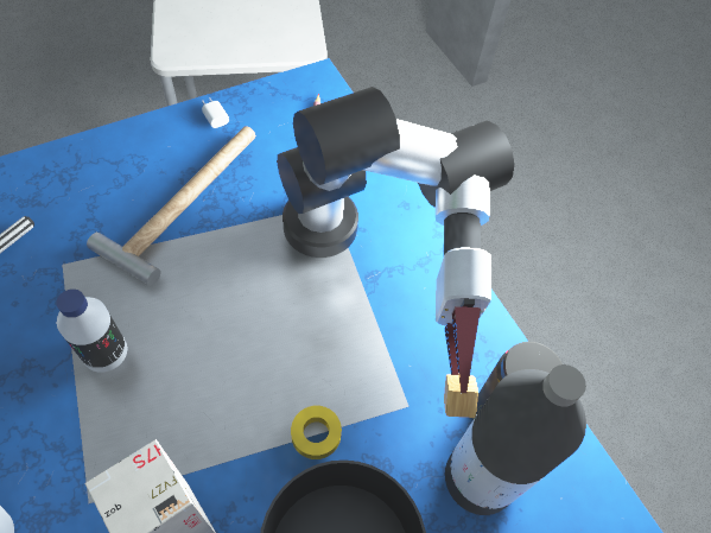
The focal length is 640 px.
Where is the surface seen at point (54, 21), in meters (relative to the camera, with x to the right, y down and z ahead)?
(-1.091, -0.885, 2.312)

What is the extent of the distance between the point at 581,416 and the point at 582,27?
2289 millimetres

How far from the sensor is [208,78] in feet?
7.225

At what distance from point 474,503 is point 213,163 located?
2.005 feet

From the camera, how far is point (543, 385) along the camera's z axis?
52.2 centimetres

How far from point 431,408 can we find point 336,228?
28.5 centimetres

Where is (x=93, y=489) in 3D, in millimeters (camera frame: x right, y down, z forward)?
(-235, 200, 567)

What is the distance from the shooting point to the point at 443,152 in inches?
28.82

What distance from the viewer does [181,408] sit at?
0.795m

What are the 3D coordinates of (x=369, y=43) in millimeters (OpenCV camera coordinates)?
(53, -821, 2348)

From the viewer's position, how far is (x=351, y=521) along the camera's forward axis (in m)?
0.733

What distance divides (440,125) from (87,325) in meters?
1.632

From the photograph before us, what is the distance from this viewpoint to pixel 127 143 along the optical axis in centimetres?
102.2

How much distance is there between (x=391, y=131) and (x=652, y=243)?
151.8cm

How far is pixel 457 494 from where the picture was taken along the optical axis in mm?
735

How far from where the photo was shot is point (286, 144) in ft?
3.411

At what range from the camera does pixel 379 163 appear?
0.711 m

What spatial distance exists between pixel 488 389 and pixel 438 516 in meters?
0.162
